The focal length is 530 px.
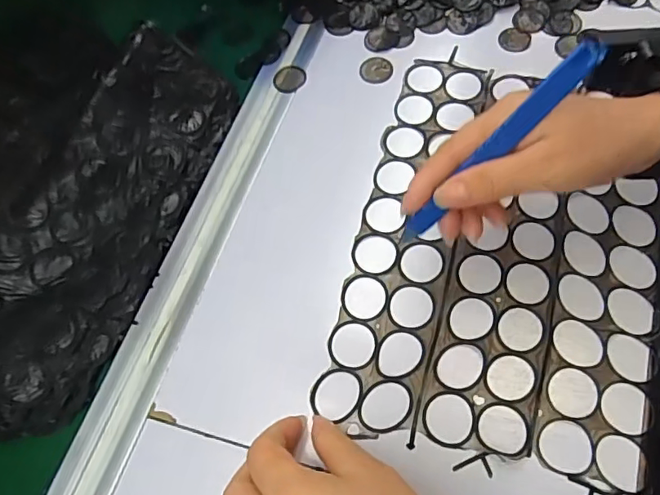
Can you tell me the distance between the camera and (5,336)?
391mm

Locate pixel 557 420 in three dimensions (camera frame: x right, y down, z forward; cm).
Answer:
(13.9, 10.5, 30.6)

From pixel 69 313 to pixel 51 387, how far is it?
0.050 metres

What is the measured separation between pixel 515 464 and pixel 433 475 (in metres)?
0.049

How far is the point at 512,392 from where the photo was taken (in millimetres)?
318

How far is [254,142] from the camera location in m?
0.439

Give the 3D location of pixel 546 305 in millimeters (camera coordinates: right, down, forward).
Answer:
(144, 39, 335)

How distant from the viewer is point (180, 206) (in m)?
0.417

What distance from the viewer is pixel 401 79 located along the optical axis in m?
0.440

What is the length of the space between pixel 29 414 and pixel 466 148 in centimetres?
32.3

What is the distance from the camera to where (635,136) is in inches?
10.13

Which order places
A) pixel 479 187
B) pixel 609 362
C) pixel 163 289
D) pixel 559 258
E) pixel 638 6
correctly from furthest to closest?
pixel 638 6, pixel 163 289, pixel 559 258, pixel 609 362, pixel 479 187

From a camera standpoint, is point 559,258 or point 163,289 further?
point 163,289

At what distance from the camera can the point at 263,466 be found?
0.902 feet

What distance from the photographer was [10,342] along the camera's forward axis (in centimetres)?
38.8

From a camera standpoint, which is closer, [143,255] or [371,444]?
[371,444]

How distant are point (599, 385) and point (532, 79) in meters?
0.247

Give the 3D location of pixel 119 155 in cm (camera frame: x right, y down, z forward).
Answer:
(-15.5, -6.9, 42.1)

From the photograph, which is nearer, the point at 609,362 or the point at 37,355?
the point at 609,362

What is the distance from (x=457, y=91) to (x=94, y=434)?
359mm

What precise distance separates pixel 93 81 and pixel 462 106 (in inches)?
12.34

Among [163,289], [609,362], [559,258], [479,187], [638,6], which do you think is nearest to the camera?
[479,187]

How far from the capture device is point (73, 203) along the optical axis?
41.4cm
